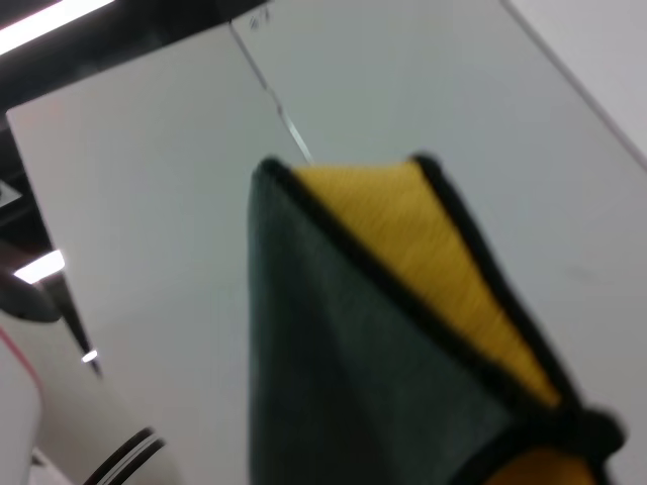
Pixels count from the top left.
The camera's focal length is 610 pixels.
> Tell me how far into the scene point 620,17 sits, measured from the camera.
830mm.
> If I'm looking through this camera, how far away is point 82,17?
2224mm.
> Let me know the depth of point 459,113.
886mm.
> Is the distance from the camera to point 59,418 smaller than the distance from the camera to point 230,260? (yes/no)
Yes.
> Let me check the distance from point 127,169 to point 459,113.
490mm.
